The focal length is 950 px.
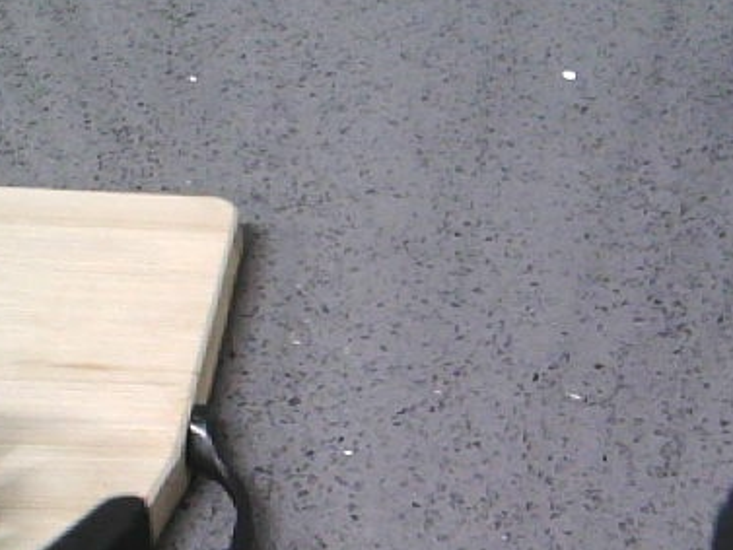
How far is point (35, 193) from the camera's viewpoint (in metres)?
0.325

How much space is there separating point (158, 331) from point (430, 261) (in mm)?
94

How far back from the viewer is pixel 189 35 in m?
0.417

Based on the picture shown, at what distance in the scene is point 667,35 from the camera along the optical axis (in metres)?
0.412

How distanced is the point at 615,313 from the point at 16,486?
183 mm

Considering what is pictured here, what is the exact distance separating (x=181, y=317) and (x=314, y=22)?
18.6 cm

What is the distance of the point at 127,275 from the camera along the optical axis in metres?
0.299

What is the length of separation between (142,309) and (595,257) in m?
0.150

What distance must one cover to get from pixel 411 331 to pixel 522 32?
6.95 inches

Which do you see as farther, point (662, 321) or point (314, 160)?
point (314, 160)

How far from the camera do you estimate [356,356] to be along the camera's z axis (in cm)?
29.7

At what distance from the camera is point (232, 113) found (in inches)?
14.96

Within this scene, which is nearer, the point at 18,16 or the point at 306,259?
the point at 306,259

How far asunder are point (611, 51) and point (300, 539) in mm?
255

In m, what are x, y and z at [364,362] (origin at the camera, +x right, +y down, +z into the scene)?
(-0.001, 0.027, 0.295)

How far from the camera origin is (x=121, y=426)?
10.28 inches

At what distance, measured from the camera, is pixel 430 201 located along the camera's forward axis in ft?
1.128

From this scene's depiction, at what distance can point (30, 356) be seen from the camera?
0.913 ft

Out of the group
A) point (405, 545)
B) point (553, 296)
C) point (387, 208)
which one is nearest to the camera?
point (405, 545)

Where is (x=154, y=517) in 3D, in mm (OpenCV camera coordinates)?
(-54, 63, 250)

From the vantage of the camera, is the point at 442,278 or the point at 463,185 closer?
the point at 442,278

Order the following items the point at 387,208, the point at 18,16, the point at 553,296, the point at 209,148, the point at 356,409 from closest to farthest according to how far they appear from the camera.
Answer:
the point at 356,409
the point at 553,296
the point at 387,208
the point at 209,148
the point at 18,16

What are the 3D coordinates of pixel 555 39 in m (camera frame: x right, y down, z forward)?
(0.082, -0.102, 0.411)
